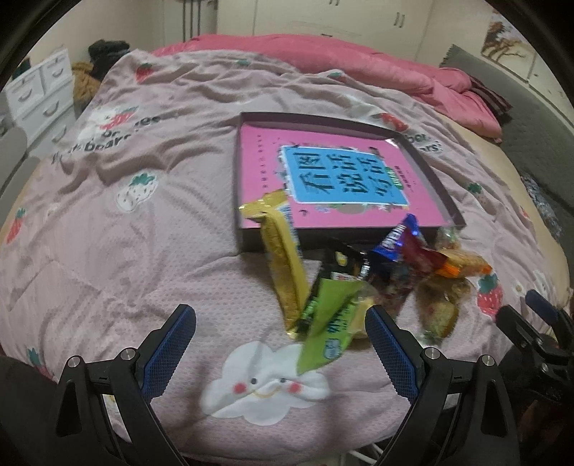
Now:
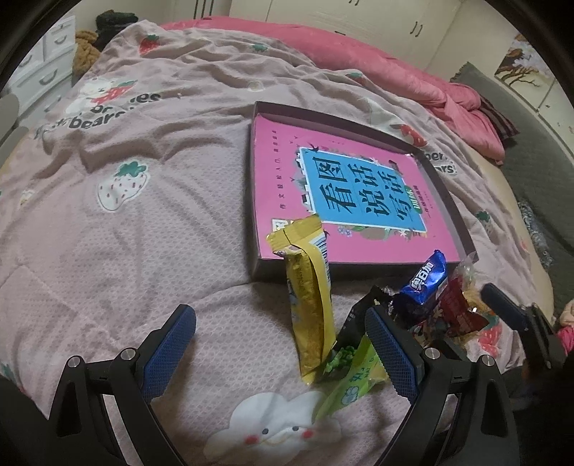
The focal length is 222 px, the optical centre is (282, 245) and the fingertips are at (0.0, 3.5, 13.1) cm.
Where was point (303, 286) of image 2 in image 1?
[272, 242]
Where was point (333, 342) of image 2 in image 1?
[307, 293]
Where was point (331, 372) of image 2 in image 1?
[307, 321]
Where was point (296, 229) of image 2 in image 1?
[264, 201]
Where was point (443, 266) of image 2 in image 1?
[416, 227]
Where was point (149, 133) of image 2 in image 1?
[153, 149]
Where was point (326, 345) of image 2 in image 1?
[301, 295]
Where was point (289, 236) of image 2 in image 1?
[259, 206]
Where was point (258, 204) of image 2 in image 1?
[244, 193]
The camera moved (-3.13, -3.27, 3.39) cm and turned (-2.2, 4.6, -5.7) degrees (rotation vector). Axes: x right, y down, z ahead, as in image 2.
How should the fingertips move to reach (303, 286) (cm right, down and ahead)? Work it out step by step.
Same point in image 1: (272, 242)
Lens distortion: small
With the camera's turn undone = (272, 242) rotated by (2.2, -4.6, 5.7) degrees = (255, 232)
Shift in y = 232 − 286 = -54 px
Pixels from centre = 232 − 245 = -13 px
Depth = (focal length × move down − pixels from centre × move ahead) ÷ shift = (222 × (-3.27) − (-13) × 3.39) ÷ (-54) = (-725.94 − (-44.07)) ÷ (-54) = -681.87 ÷ (-54) = 12.6 cm
Right of the camera = (x − centre x) × depth ÷ focal length = (303 − 282) × 12.6 ÷ 222 = 1.2 cm
Down from the camera = (y − centre y) × depth ÷ focal length = (286 − 245) × 12.6 ÷ 222 = 2.3 cm
Offset = (right, down, depth) − fingertips = (1.2, 2.3, 12.6) − (0.0, 3.5, 13.1) = (1.2, -1.2, -0.5) cm
Between the fingers? maybe
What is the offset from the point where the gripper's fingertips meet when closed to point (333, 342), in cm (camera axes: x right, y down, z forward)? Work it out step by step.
Same point in image 1: (307, 293)
Lens distortion: too large to triangulate
Depth by eye ≈ 13.3 cm
Right of the camera ≈ 3.4 cm
Down from the camera ≈ 6.4 cm
Offset = (right, down, depth) − fingertips = (3.4, 6.4, 13.3) − (0.0, 3.5, 13.1) = (3.4, 2.9, 0.2) cm
Between the fingers? no
